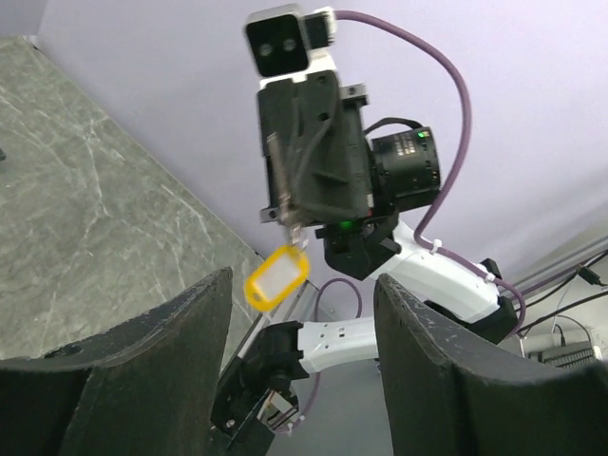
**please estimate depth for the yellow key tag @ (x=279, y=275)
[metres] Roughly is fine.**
0.21 metres

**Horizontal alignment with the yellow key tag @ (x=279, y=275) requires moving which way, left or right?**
left

